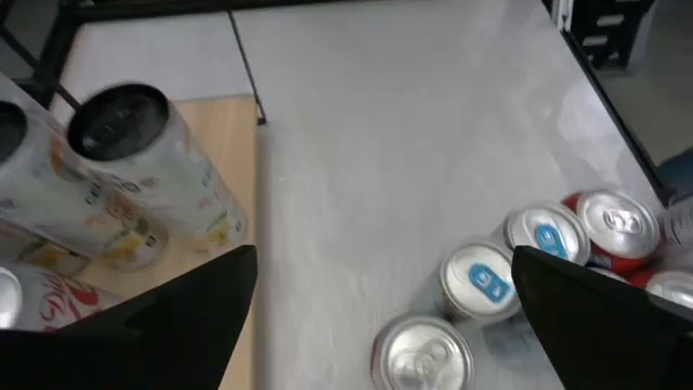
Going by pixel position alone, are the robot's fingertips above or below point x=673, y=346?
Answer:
Above
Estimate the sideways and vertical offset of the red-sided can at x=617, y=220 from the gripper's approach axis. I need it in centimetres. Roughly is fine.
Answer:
Right: 18 centimetres / down: 4 centimetres
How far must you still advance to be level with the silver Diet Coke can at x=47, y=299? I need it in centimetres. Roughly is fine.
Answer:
Approx. 6 centimetres
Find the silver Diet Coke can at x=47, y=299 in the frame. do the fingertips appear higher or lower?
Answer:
Higher
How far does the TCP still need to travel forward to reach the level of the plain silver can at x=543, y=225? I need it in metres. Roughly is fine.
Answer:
Approx. 0.12 metres
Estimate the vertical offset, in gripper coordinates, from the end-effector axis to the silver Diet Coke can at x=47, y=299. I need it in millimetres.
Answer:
Down: 62 millimetres
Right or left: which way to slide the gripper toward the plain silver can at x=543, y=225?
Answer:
Right
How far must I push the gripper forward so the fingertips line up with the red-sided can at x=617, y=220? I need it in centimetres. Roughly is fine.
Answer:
Approx. 13 centimetres
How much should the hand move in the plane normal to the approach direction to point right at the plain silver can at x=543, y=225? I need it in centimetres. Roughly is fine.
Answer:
Right: 12 centimetres / down: 4 centimetres
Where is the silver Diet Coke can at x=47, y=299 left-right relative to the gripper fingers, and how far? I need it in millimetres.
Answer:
Left: 177 millimetres
